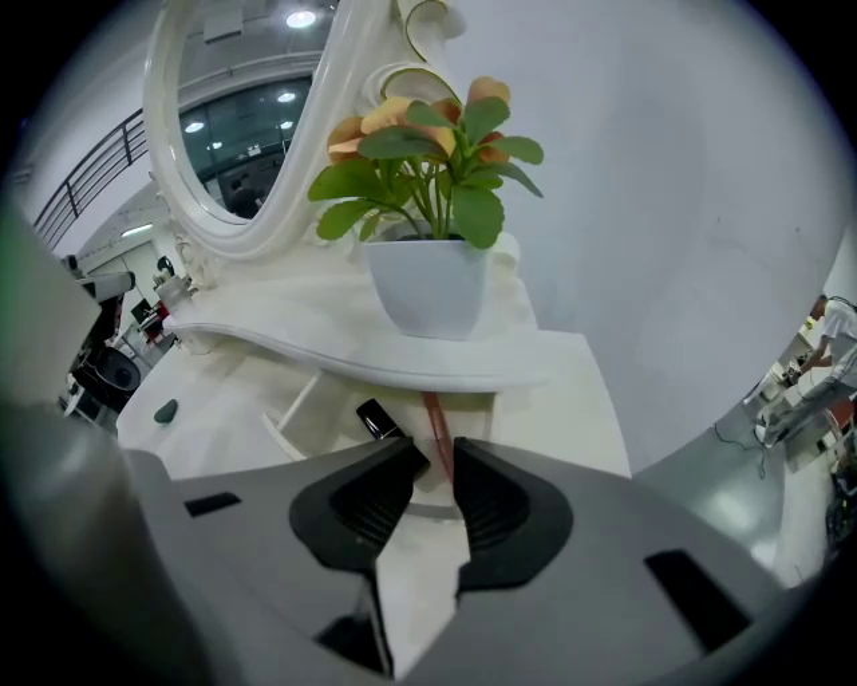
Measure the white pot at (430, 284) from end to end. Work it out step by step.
Real size: about 6.1 cm
Opposite edges: (376, 290), (484, 290)
Apparent size = 484 - 376 = 108 px
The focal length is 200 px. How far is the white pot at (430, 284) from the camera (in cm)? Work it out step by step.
Depth = focal length * real size / apparent size = 200 * 6.1 / 108 = 11.3 cm
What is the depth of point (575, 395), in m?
0.19
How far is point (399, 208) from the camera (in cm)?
10.7
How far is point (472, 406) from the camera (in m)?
0.18
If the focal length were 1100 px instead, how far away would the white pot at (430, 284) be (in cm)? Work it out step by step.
Depth = focal length * real size / apparent size = 1100 * 6.1 / 108 = 62.1 cm
